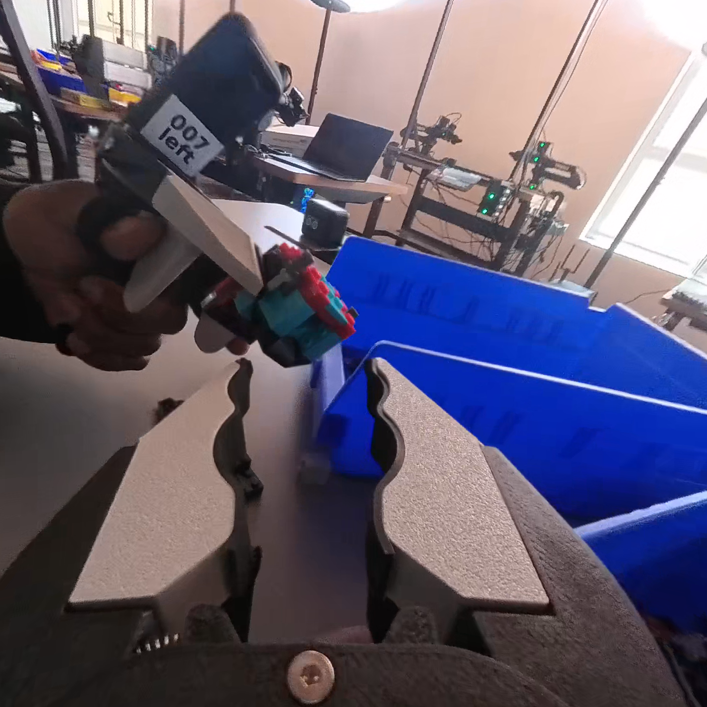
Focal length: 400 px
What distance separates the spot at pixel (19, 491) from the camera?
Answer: Approx. 6.8 in
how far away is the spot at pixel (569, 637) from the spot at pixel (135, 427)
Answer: Approx. 9.6 in
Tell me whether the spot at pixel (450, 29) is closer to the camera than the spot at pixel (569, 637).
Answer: No
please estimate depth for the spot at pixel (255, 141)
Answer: Approx. 56.7 in
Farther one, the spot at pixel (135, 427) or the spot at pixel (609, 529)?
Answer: The spot at pixel (135, 427)
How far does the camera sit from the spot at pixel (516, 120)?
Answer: Approx. 138.5 in
